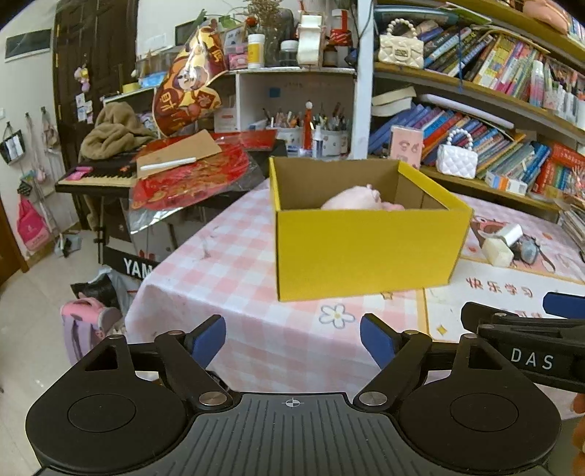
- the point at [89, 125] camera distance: 133.3 centimeters
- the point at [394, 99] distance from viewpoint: 64.7 centimeters
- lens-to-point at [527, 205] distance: 63.7 centimeters
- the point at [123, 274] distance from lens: 105.4 centimeters
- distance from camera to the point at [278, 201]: 26.9 centimeters
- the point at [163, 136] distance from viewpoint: 83.7 centimeters
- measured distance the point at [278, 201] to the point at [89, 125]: 193.8 centimeters
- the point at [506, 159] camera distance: 62.6 centimeters
